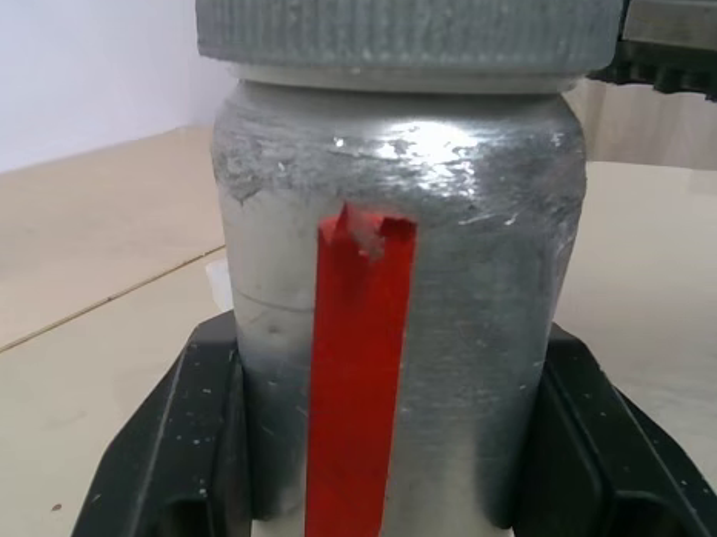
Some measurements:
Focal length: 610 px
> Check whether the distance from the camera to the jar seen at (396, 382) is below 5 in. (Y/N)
Y.
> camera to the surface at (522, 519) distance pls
From the lens, the surface at (522, 519) is about 3.1 in away.
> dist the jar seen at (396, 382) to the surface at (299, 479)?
The distance of the jar seen at (396, 382) from the surface at (299, 479) is about 0.8 in.
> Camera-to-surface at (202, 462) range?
The surface at (202, 462) has a depth from the camera of 2.3 in.
